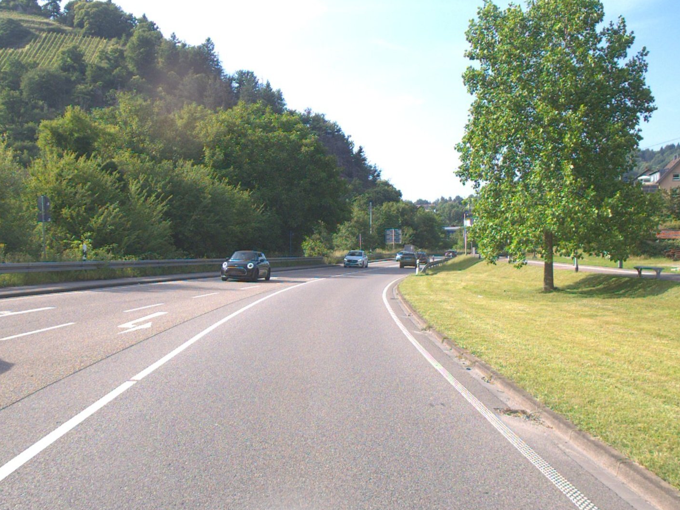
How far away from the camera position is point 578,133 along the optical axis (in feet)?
92.3

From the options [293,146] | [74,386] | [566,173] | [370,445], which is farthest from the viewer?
[293,146]

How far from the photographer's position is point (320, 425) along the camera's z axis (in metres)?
6.79

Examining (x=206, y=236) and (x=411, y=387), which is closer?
(x=411, y=387)

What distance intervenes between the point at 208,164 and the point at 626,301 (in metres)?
37.9

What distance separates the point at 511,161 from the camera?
30874 millimetres

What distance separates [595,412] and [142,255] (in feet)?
110

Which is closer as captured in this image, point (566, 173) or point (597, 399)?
point (597, 399)

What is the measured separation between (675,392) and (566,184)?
2068 cm

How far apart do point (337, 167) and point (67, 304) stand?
50.4 meters

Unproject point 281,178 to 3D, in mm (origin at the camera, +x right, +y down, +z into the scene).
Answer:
(-4953, -6179, 65440)

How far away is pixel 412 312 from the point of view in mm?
20020

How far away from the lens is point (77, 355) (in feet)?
35.1

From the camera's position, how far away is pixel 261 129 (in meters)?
65.6

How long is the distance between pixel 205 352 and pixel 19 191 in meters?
22.6

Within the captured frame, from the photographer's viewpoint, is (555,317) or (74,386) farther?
(555,317)

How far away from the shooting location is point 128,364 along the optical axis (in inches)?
397

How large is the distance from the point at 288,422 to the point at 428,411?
1490mm

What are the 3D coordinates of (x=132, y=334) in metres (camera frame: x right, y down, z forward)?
(-3.66, 1.34, 13.56)

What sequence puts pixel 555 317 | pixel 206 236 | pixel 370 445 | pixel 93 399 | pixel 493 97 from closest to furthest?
pixel 370 445, pixel 93 399, pixel 555 317, pixel 493 97, pixel 206 236

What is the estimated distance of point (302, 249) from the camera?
69.4m

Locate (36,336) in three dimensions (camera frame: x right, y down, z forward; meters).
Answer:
(-5.10, 1.31, 12.88)

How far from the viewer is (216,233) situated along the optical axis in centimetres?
4885
